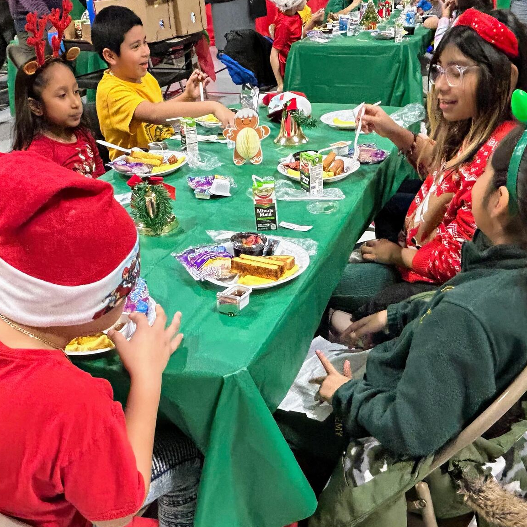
Who's closer to the camera, the spot at <163, 457> or the santa hat located at <49, 244>? Return JSON.
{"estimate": "santa hat located at <49, 244>"}
depth of the white paper plate located at <280, 251>
Measure in metres. Return JSON.
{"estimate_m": 1.75}
Tell me the distance from the camera to the spot at <104, 359>. Measure in metres. Return JSON.
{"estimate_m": 1.49}
